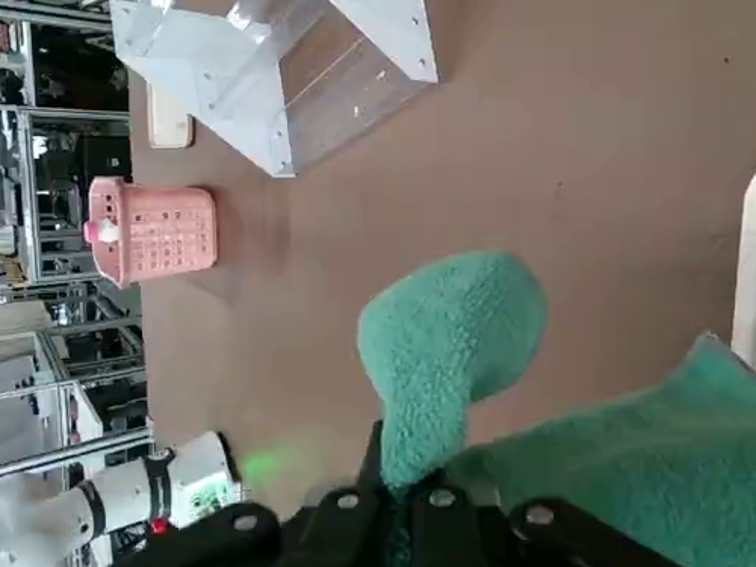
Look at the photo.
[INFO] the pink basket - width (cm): 15.9
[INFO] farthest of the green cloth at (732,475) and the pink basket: pink basket
